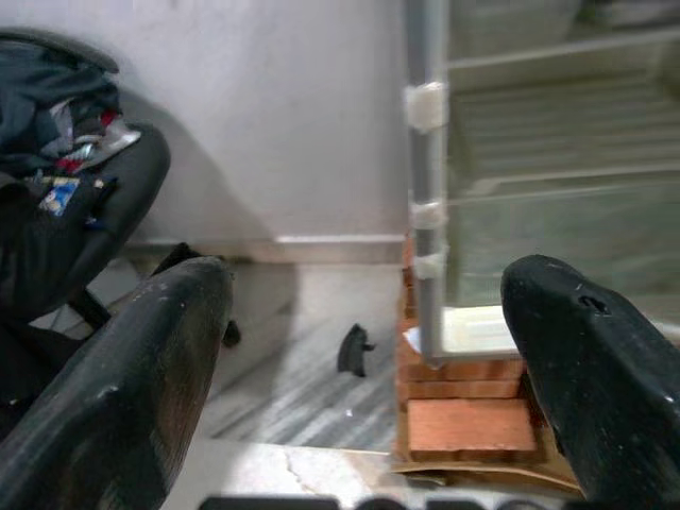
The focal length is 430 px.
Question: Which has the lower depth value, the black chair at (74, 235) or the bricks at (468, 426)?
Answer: the black chair

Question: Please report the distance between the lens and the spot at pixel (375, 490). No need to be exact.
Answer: ~0.77 m

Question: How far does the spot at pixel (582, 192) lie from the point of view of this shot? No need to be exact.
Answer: ~0.53 m

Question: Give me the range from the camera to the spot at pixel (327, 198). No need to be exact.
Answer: ~1.02 m

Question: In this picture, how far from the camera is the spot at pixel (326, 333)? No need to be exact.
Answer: ~1.01 m

